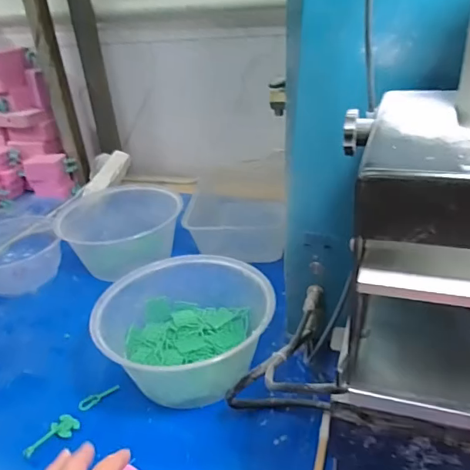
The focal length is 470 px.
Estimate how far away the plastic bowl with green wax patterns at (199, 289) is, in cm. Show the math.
Edges: (89, 317), (273, 317)
Actual span ≈ 18.4 cm
Apparent span = 273 - 89 = 184 px
Depth = focal length * actual span / apparent span = 470 * 18.4 / 184 = 47.0 cm
